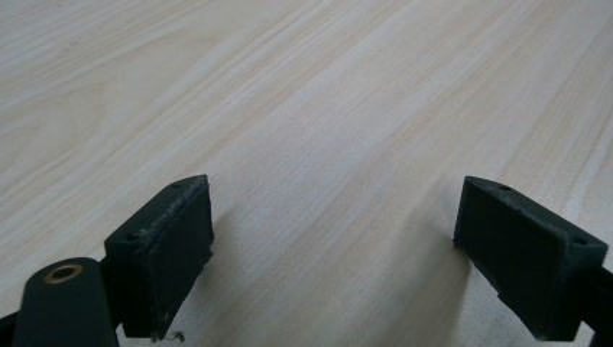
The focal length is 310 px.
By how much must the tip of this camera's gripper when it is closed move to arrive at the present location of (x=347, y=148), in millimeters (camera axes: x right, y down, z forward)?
(6, -17, 10)

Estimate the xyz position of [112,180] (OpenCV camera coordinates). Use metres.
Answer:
(-0.073, 0.002, 0.117)

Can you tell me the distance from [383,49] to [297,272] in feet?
0.358

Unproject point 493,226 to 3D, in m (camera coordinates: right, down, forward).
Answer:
(0.043, 0.012, 0.073)

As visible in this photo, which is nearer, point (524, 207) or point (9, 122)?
point (524, 207)

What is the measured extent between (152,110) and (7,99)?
0.210 feet

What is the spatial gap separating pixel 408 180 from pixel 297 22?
0.320 ft

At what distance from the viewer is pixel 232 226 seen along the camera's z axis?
10.9 cm

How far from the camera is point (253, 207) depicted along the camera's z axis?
11.2cm

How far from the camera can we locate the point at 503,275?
0.230 ft

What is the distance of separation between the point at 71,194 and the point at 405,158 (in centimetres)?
12.5

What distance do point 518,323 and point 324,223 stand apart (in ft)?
0.218

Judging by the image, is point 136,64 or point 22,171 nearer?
point 22,171

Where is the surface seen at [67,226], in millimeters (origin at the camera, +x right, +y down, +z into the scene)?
(-84, 18, 109)

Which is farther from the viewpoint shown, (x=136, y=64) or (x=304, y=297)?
(x=136, y=64)

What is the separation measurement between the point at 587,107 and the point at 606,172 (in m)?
0.032

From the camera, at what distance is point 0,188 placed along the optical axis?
11.5cm

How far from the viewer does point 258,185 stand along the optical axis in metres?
0.116

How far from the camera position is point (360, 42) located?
15.0cm

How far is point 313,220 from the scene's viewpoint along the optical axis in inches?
4.32

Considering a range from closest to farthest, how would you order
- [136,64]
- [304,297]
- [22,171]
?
[304,297] → [22,171] → [136,64]

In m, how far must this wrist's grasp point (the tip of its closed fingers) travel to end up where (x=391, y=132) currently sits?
0.037

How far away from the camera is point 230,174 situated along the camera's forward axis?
0.387ft

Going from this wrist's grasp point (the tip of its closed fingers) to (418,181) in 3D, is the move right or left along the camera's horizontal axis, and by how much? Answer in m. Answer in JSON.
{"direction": "right", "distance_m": 0.032}

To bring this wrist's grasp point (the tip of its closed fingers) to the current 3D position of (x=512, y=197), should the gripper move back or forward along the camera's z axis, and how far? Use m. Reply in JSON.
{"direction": "back", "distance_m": 0.042}

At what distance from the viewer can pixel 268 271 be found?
4.02 inches

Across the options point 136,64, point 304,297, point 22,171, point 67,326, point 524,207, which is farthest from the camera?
point 136,64
